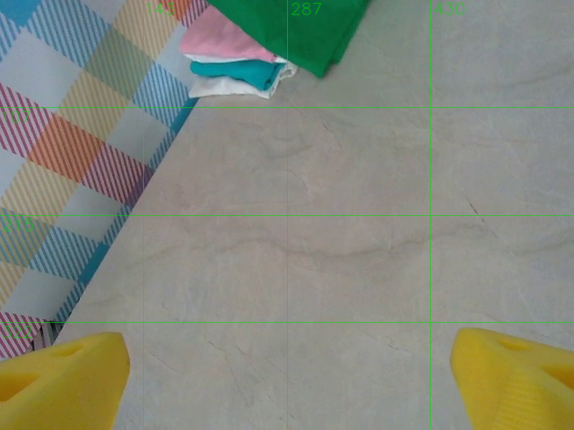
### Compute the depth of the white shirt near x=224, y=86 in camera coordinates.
0.549 m.

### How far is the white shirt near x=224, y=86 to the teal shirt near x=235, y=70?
0.048 m.

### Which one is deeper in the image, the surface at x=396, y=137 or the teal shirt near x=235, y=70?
The teal shirt near x=235, y=70.

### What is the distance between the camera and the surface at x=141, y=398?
0.396 m.

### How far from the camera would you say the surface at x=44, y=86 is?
0.552 m.

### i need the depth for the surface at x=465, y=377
0.087 m.

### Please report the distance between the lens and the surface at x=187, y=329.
0.393 m.

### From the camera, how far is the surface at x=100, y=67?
0.592 m.

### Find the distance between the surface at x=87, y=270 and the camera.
0.681 m.

